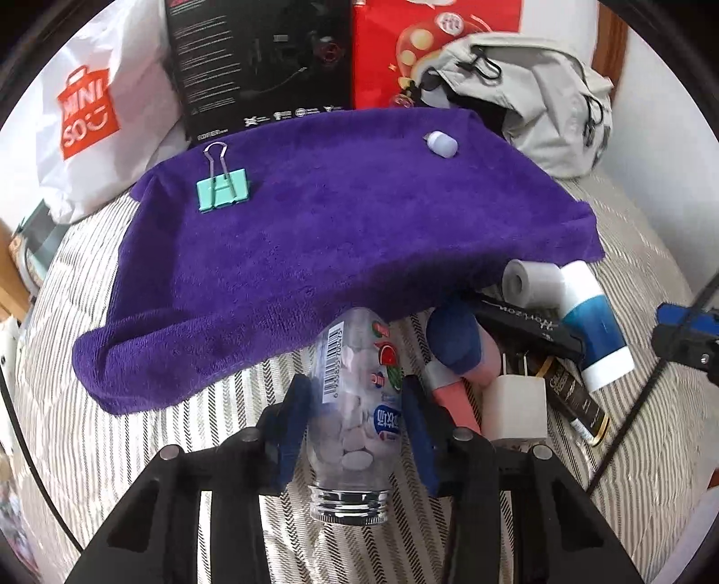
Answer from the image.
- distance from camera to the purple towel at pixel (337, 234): 17 cm
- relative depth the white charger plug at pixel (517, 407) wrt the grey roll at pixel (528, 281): -3 cm
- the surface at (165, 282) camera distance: 15 cm
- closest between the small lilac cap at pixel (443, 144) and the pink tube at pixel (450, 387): the pink tube
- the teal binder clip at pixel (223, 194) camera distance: 19 cm
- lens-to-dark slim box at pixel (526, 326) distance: 12 cm
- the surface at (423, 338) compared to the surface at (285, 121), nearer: the surface at (423, 338)
